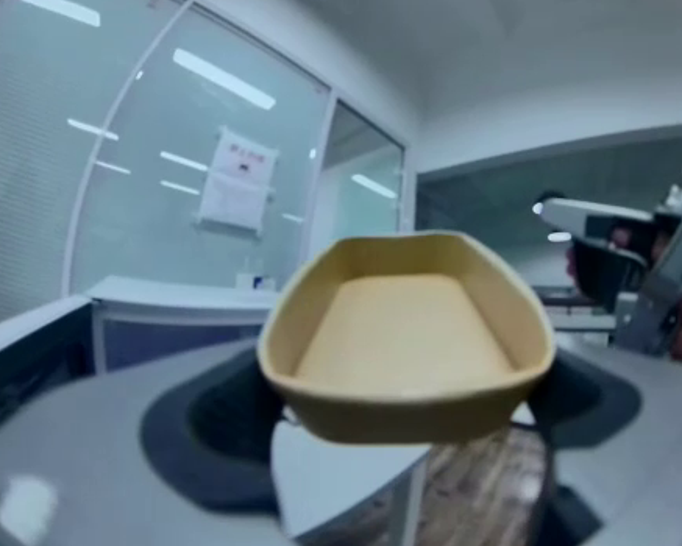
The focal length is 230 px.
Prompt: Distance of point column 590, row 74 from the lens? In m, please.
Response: approximately 0.715 m

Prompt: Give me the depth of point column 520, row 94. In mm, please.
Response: approximately 1212 mm

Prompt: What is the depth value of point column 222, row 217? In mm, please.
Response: approximately 1111 mm

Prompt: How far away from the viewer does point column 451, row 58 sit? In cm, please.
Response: approximately 172.7 cm

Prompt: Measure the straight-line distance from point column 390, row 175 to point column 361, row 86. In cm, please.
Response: approximately 80.6 cm

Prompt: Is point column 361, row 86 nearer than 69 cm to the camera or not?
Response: no

